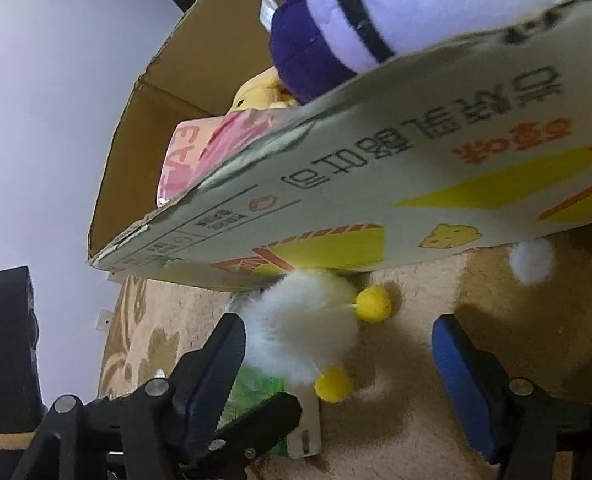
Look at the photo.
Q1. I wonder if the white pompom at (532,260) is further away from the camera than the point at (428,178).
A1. Yep.

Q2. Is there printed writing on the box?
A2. Yes, on its side.

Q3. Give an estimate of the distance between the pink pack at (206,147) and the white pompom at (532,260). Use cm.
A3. 13.2 cm.

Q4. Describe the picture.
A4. A black gripper reaches towards a fluffy white ball with small yellow balls attached, beside an open cardboard box holding a pink item and other colourful things.

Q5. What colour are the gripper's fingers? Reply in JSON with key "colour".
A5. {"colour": "black"}

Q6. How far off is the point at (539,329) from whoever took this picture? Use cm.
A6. 10.0 cm.

